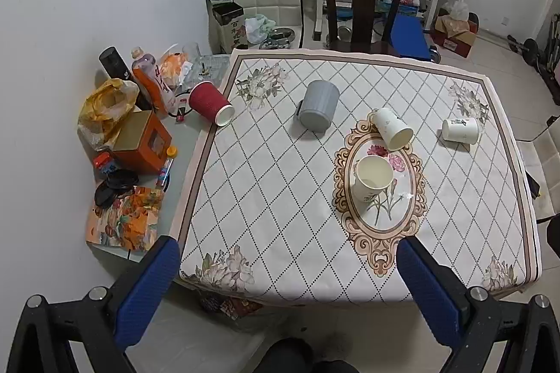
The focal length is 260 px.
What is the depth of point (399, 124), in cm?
54.8
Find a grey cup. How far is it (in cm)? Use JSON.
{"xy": [316, 108], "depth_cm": 57.5}
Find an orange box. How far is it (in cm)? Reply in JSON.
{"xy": [140, 147], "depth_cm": 51.8}
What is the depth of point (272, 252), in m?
0.50
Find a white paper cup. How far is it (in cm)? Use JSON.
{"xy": [464, 130], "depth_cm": 54.5}
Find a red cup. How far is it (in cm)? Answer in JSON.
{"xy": [207, 98], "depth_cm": 62.5}
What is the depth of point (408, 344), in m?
0.87
